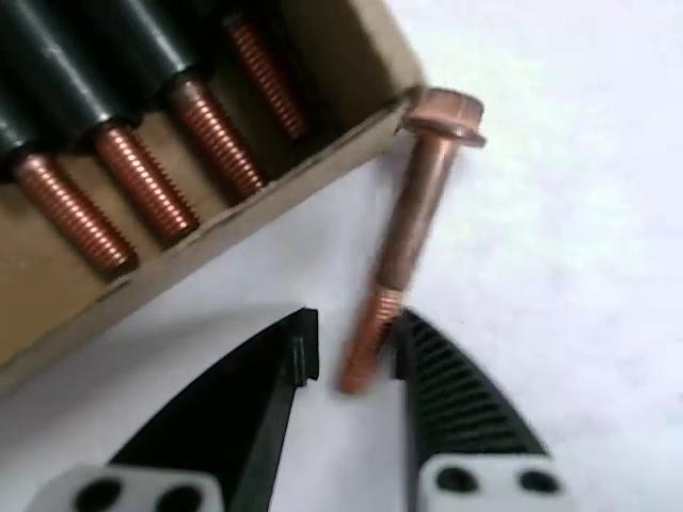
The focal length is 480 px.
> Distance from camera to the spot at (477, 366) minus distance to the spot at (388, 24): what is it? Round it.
0.04 m
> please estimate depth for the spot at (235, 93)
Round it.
0.11 m
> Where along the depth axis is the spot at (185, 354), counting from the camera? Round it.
0.12 m
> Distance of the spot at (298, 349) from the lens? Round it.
0.11 m
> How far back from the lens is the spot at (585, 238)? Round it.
0.12 m
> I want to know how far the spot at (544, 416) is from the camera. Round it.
0.12 m
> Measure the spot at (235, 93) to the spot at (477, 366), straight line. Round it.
0.08 m
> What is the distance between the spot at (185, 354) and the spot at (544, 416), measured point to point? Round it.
0.09 m
